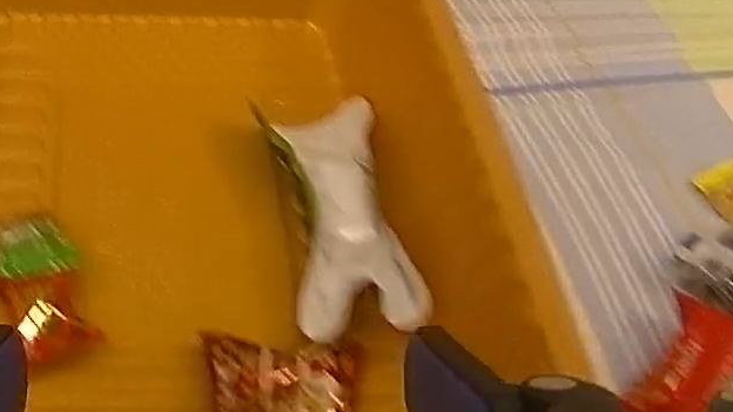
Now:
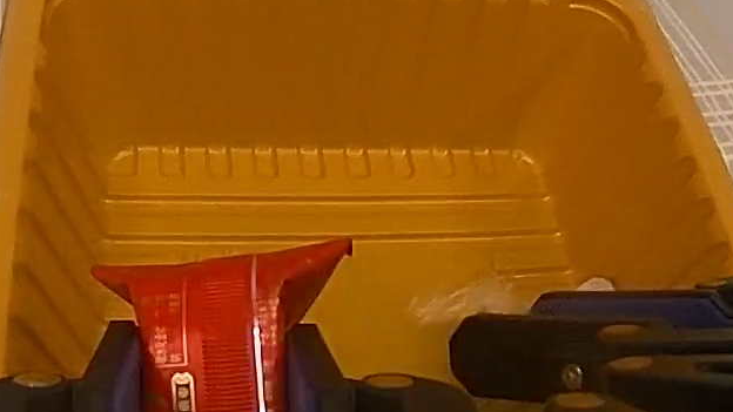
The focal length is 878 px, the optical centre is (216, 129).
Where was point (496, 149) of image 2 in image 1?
[292, 22]
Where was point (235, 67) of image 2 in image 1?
out of view
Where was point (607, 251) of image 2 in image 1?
[368, 81]
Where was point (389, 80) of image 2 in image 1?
out of view
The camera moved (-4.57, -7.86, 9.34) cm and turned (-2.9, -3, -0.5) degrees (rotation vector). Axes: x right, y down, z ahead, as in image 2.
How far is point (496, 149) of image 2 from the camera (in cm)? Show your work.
In image 1: (292, 22)
Lens distortion: too large to triangulate
Estimated depth ≈ 31.3 cm
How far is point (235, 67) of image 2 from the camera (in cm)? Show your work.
In image 1: out of view, so can't triangulate
Estimated depth ≈ 28.6 cm
